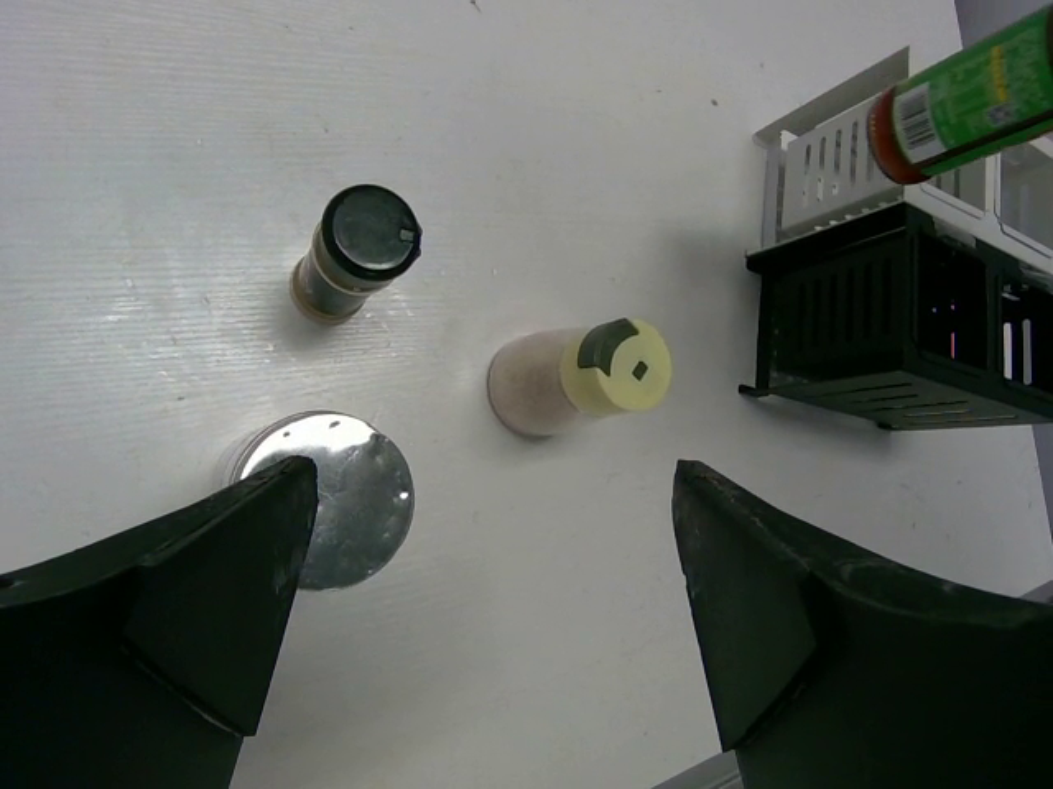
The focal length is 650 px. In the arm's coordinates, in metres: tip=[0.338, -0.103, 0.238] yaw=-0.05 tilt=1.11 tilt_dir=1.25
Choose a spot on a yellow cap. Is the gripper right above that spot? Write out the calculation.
Yellow cap: at (616, 370)
Spot straight below the gripper: (393, 482)
Offset right in the picture ~ 0.120 m
Offset up in the picture ~ 0.057 m
Picture right, in the arm's axes = (cos(yaw), sin(yaw)) = (cos(-0.05), sin(-0.05)) = (0.999, -0.050)
Picture up, in the arm's axes = (-sin(yaw), cos(yaw)) = (0.050, 0.999)
Move = offset right * picture right + offset up * picture up = 0.120 * (0.999, -0.050) + 0.057 * (0.050, 0.999) = (0.123, 0.051) m
Goal = tip + move = (0.338, -0.103) + (0.123, 0.051) = (0.461, -0.052) m
Distance to move = sqrt(0.123**2 + 0.051**2) = 0.133 m
Lined up (within 0.02 m)? 0.133 >= 0.02, so no
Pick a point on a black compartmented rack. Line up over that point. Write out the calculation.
Black compartmented rack: at (894, 313)
Spot straight below the gripper: (393, 482)
Offset right in the picture ~ 0.317 m
Offset up in the picture ~ 0.109 m
Picture right, in the arm's axes = (cos(yaw), sin(yaw)) = (cos(-0.05), sin(-0.05)) = (0.999, -0.050)
Picture up, in the arm's axes = (-sin(yaw), cos(yaw)) = (0.050, 0.999)
Move = offset right * picture right + offset up * picture up = 0.317 * (0.999, -0.050) + 0.109 * (0.050, 0.999) = (0.322, 0.093) m
Goal = tip + move = (0.338, -0.103) + (0.322, 0.093) = (0.660, -0.010) m
Distance to move = sqrt(0.322**2 + 0.093**2) = 0.335 m
Lined up already (within 0.02 m)? 0.335 >= 0.02, so no
